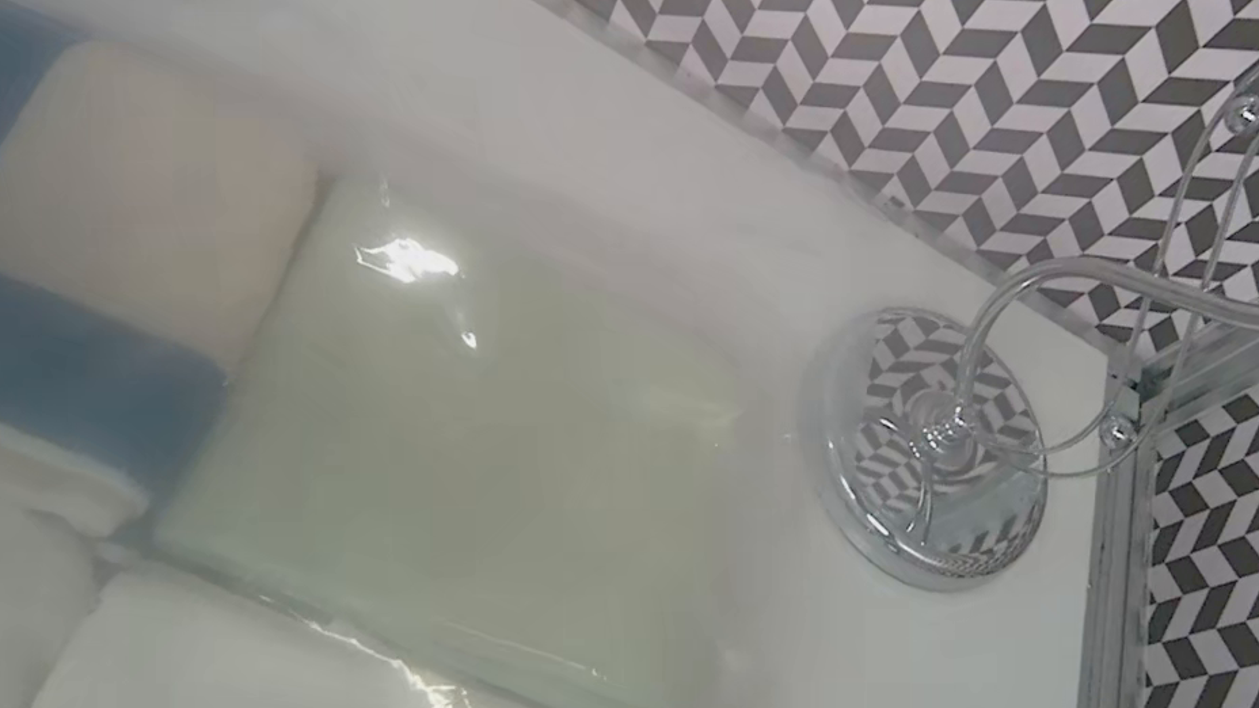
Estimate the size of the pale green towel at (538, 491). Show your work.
True size ~ 22.7 cm
Opposite edges: (248, 358), (715, 573)
Size in the image = sqrt((715 - 248)**2 + (573 - 358)**2) = 514 px
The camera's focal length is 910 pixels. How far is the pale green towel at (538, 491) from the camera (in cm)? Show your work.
Depth = focal length * true size / size in the image = 910 * 22.7 / 514 = 40.2 cm
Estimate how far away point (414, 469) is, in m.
0.39
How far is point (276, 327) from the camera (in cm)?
38.6
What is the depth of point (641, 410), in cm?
45.3
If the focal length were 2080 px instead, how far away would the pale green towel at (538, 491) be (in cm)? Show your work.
Depth = focal length * true size / size in the image = 2080 * 22.7 / 514 = 91.9 cm
